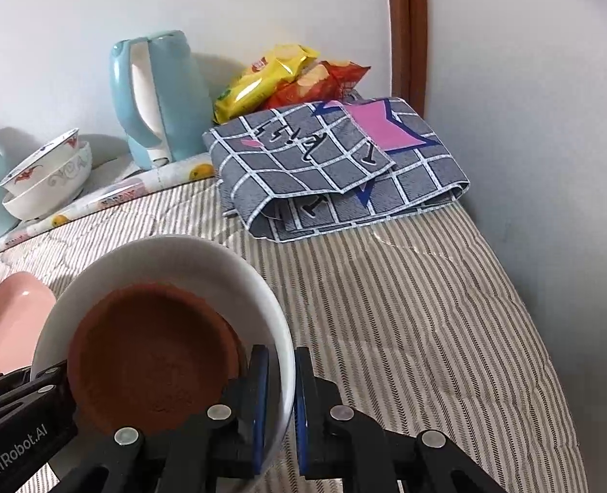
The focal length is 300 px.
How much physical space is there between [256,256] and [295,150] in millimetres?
132

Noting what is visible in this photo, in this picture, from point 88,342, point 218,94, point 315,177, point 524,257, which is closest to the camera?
point 88,342

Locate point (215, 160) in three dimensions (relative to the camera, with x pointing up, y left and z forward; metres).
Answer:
(0.096, 0.094, 0.308)

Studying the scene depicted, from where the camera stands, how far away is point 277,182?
0.27m

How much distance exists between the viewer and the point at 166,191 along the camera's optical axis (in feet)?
1.22

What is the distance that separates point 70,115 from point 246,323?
1.915 ft

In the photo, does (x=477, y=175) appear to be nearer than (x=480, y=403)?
No

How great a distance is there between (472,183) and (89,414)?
1.791 ft

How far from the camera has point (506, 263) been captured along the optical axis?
1.273 ft

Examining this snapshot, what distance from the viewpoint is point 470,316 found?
0.22 metres

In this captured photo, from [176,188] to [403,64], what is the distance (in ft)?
1.52

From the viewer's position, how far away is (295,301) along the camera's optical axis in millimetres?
242

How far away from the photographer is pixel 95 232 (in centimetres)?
33.1

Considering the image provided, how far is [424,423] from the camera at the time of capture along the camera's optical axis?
166 mm

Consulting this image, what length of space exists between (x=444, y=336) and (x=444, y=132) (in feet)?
1.37

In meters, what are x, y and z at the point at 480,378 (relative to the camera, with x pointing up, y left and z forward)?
(-0.095, -0.137, 0.181)

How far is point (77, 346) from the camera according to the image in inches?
3.57

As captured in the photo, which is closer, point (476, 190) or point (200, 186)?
point (200, 186)

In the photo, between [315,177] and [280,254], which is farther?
[315,177]

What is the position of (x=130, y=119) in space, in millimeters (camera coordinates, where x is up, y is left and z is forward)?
(155, 196, 283)

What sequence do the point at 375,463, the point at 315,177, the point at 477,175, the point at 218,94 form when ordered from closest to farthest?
the point at 375,463 < the point at 315,177 < the point at 477,175 < the point at 218,94

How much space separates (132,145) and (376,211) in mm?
356

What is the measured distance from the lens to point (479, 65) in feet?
1.06
